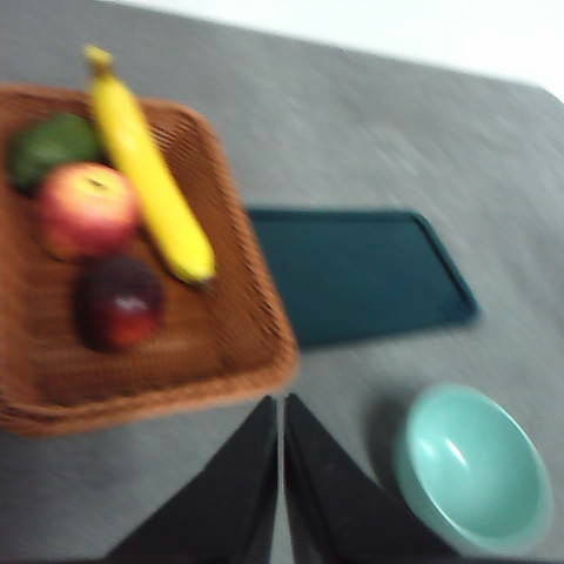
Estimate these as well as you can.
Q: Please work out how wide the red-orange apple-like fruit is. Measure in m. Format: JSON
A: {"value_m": 0.069}
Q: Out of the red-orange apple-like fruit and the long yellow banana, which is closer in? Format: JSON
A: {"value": "red-orange apple-like fruit"}
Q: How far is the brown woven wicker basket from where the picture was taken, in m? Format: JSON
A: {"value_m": 0.402}
